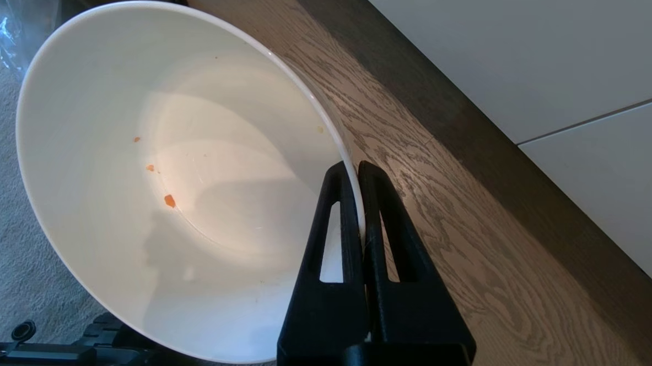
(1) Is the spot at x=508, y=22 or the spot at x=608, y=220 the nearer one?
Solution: The spot at x=508, y=22.
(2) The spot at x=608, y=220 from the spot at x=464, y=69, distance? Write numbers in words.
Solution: Twelve inches.
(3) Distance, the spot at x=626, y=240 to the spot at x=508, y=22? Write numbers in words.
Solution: Fifteen inches.
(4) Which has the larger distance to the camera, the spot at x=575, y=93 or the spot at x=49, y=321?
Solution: The spot at x=49, y=321.
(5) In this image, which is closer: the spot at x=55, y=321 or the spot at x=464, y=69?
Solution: The spot at x=464, y=69.
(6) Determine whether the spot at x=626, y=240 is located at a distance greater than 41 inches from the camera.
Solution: No.
